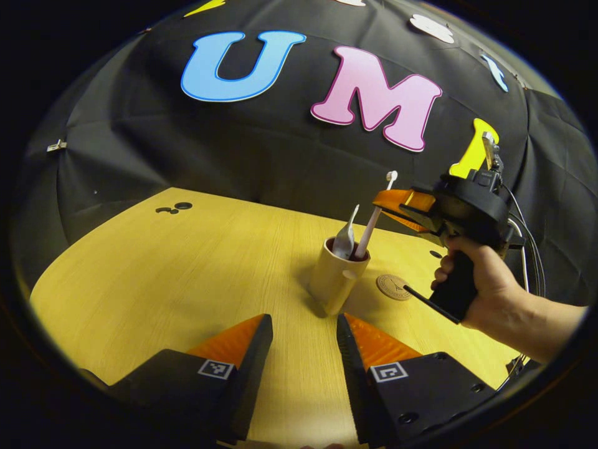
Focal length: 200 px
What depth would a depth sensor at the camera report for the point at (345,238)? A rough figure will do.
Answer:
28 cm.
What's the camera depth reading for the coaster at (393,287)? A rough figure will do.
Answer:
36 cm.
Which is at less depth: point (268,239) or point (298,274)?
Answer:
Point (298,274).
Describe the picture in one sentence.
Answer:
A hand holds a black and orange gripper near a cup with utensils on a wooden table, in front of a black backdrop with colorful letters.
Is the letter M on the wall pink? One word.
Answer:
Yes
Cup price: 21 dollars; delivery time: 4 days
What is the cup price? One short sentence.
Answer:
The cup price is 21 dollars.
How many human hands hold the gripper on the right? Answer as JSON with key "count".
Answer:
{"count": 1}
Determine whether the desk at (179,274) is located at a distance greater than 60 cm from the camera.
Answer:
No.
